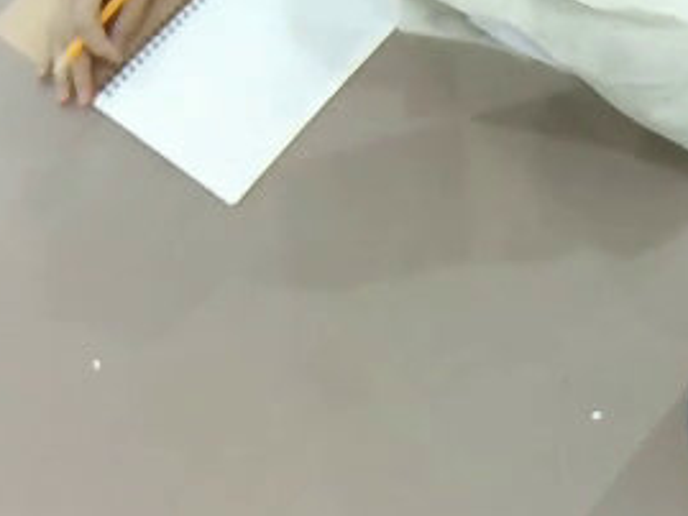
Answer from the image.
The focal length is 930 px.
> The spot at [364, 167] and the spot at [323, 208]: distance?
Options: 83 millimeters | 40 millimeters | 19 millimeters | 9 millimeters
40 millimeters
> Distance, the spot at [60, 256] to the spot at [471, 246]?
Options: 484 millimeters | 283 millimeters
283 millimeters
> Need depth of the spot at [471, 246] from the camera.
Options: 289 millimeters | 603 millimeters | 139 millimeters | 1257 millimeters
603 millimeters
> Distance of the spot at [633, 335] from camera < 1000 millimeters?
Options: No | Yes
Yes
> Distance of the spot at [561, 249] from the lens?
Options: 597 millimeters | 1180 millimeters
597 millimeters
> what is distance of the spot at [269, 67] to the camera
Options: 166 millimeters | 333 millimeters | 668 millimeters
668 millimeters
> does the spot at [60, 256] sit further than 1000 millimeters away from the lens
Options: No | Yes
No
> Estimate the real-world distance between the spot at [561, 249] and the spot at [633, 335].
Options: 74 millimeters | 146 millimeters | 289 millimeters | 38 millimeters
74 millimeters
